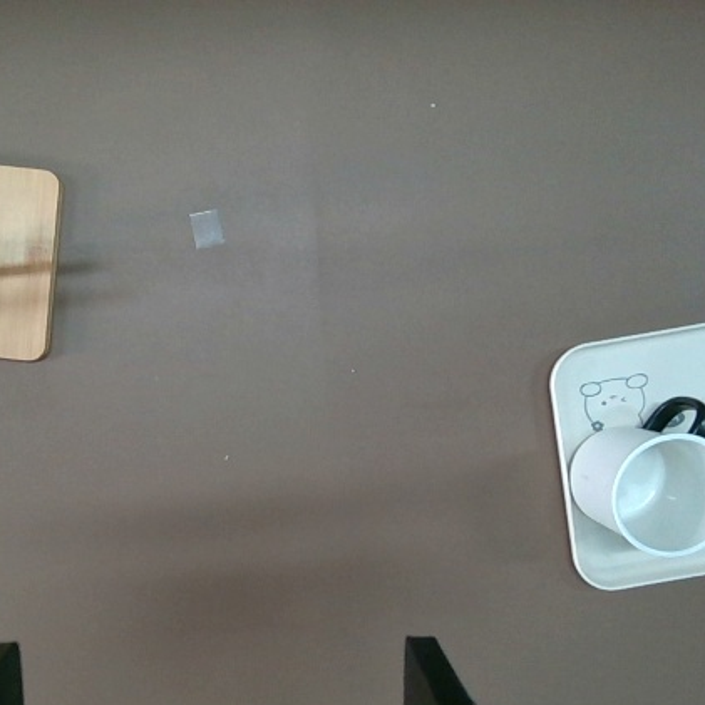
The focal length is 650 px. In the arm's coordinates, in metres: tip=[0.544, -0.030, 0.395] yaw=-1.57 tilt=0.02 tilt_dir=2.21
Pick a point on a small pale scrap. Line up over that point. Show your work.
Small pale scrap: pixel (206, 221)
Spot straight below the gripper: (252, 436)
Error right in the picture: about -0.035 m
Error up in the picture: about 0.182 m
Picture right, in the arm's axes = (cos(yaw), sin(yaw)) = (cos(-1.57), sin(-1.57)) = (0.001, -1.000)
Picture up, in the arm's axes = (-sin(yaw), cos(yaw)) = (1.000, 0.001)
Move = error right * picture right + error up * picture up = -0.035 * (0.001, -1.000) + 0.182 * (1.000, 0.001) = (0.182, 0.035) m
New position = tip + move = (0.544, -0.030) + (0.182, 0.035) = (0.726, 0.005) m
Length of the move = sqrt(0.182^2 + 0.035^2) = 0.185 m
Already lined up (within 0.02 m)? 0.185 >= 0.02, so no
